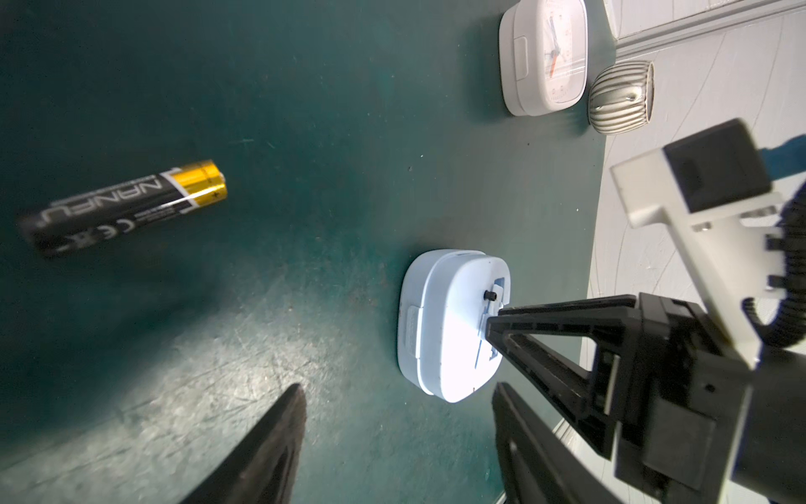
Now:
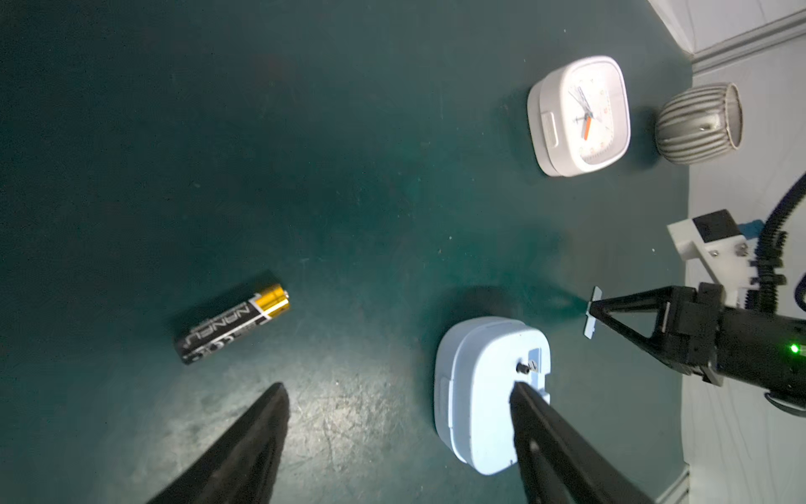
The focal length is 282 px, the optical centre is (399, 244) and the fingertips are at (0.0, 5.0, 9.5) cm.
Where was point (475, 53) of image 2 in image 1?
out of view
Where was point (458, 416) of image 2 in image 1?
[426, 345]
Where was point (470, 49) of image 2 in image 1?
out of view
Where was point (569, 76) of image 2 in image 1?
[544, 3]
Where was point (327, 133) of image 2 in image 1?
out of view
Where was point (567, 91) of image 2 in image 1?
[542, 19]
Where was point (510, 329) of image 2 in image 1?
[479, 256]
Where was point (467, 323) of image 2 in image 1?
[435, 252]
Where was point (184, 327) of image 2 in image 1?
[38, 199]
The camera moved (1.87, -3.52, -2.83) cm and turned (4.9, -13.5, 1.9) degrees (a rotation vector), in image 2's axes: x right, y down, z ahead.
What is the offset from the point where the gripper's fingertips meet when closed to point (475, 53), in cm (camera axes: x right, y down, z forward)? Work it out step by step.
Same point in image 1: out of view, so can't triangulate
Depth by eye ≈ 22.5 cm
Right of the camera ≈ 6.1 cm
Down from the camera ≈ -14.3 cm
Offset = (right, down, depth) − fingertips = (6.1, -14.3, 22.5) − (0.0, 5.0, 9.5) = (6.1, -19.3, 13.0) cm
Would closing now pinch that exact spot? no
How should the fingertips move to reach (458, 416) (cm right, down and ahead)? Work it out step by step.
Same point in image 1: (426, 345)
Lens distortion: small
Corrected for the turn = (426, 345) rotated by (-4.9, 13.5, -1.9) degrees = (502, 378)
Parallax in x = 502 − 458 = 44 px
Pixels from centre = 502 − 399 = 103 px
Depth = (focal length × move right − pixels from centre × move ahead) ÷ parallax = (282 × 1.87 − 103 × (-2.83)) ÷ 44 = (527.34 − (-291.49)) ÷ 44 = 818.83 ÷ 44 = 18.6 cm
Right of the camera ≈ 3.9 cm
Down from the camera ≈ 10.6 cm
Offset = (right, down, depth) − fingertips = (3.9, 10.6, 18.6) − (0.0, 5.0, 9.5) = (3.9, 5.6, 9.1) cm
Would closing now pinch that exact spot? no
